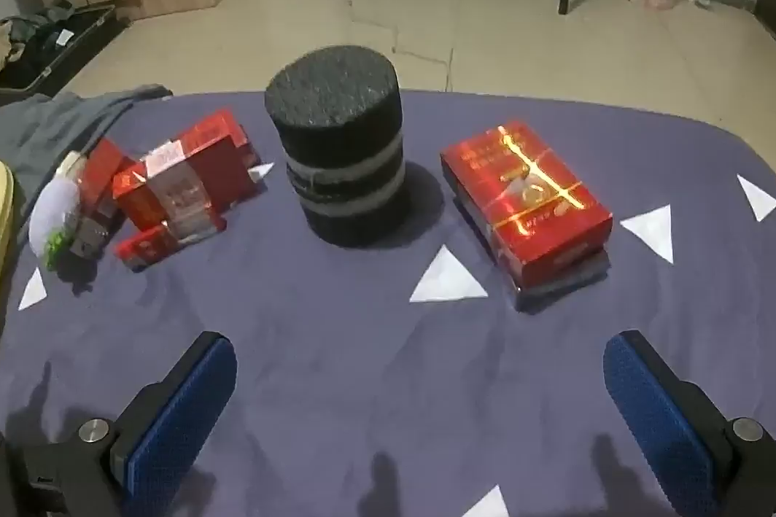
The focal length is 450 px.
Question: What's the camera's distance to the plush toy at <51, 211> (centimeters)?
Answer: 25.9 centimeters.

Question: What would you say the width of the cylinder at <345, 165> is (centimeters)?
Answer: 6.7 centimeters.

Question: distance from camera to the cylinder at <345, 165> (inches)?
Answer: 9.5 inches.

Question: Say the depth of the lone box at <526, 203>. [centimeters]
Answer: 24.1 centimeters.

